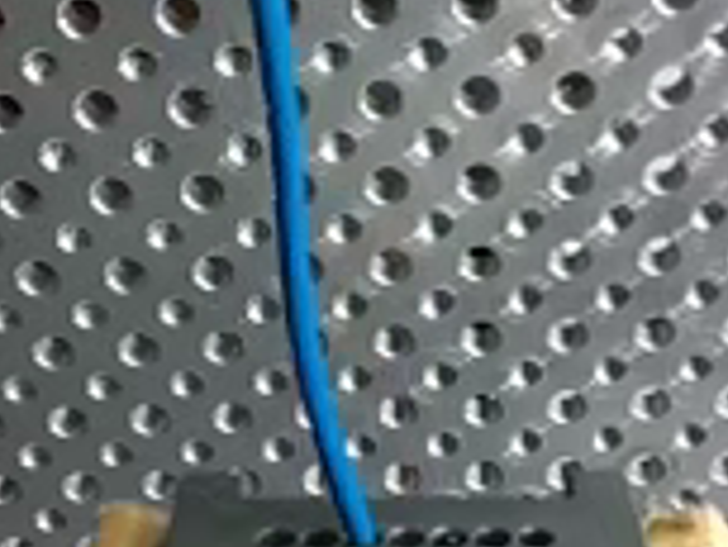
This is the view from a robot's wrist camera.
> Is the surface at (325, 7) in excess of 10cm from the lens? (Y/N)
Y
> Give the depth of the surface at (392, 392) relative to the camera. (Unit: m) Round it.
0.34m
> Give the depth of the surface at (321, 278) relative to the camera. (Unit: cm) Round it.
32cm
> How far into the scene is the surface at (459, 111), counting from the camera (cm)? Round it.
30cm
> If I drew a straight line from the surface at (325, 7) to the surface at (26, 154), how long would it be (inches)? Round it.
3in
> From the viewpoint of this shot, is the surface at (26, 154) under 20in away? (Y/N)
Y
